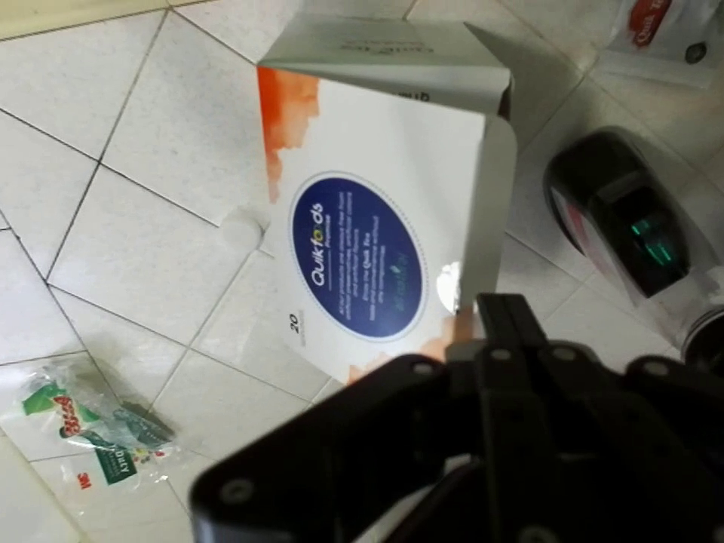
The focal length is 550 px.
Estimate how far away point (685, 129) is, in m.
0.357
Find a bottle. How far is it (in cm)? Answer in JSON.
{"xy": [652, 248], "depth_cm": 27.5}
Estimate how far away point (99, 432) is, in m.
0.435
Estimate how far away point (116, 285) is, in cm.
39.9
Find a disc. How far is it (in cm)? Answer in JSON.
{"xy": [238, 231], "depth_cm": 38.0}
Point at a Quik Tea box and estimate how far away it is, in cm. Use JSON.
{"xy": [384, 204], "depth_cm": 20.1}
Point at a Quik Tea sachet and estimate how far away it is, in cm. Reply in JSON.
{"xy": [667, 41], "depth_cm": 32.2}
